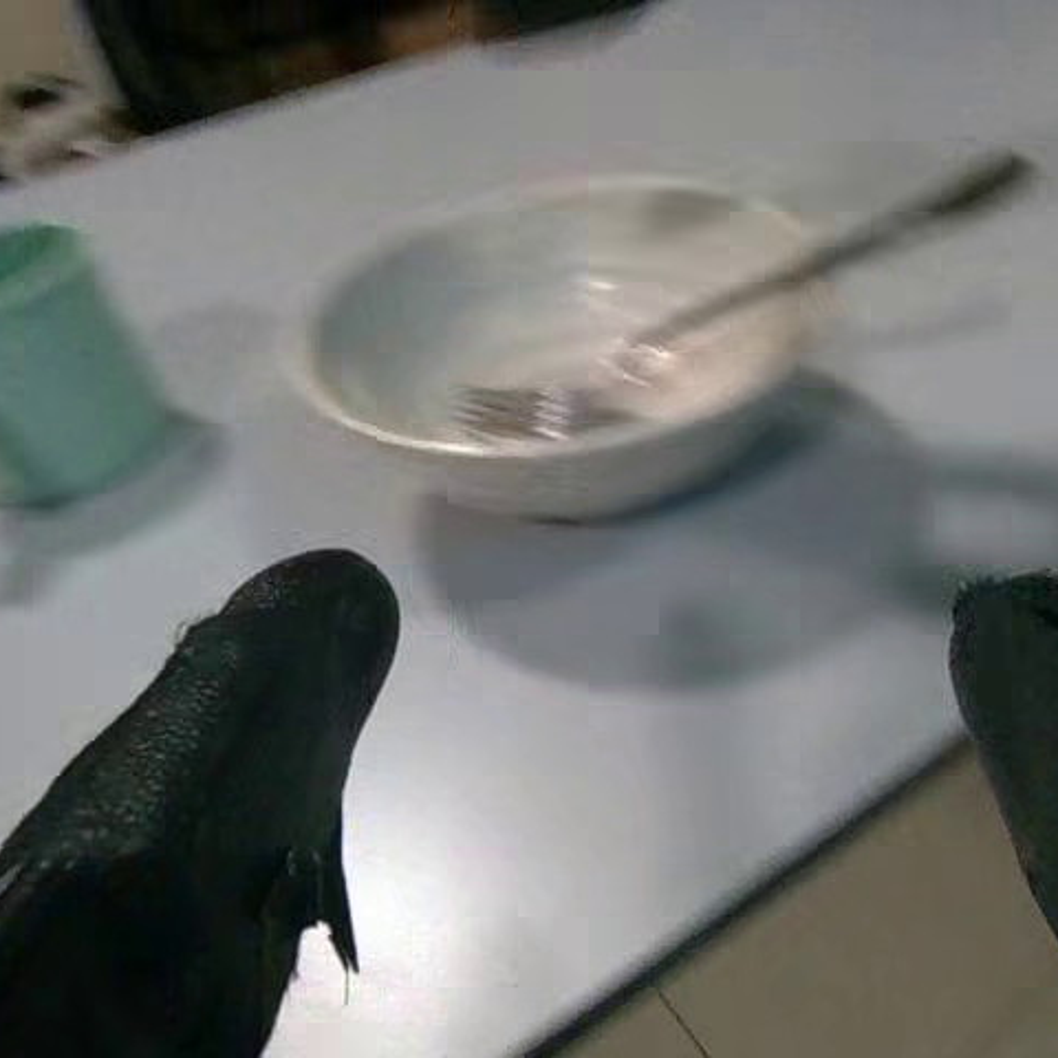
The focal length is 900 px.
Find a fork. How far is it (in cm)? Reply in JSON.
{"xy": [556, 408], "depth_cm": 30.0}
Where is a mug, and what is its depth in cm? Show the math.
Position in the image: (23, 402)
Opposite edges: (27, 225), (27, 505)
Span in pixels = 505 - 225 = 280 px
True span ~ 9.8 cm
Distance = focal length * true span / span in pixels = 900 * 9.8 / 280 = 31.5 cm
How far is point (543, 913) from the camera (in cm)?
19.4
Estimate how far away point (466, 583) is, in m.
0.262
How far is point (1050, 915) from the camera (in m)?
0.081
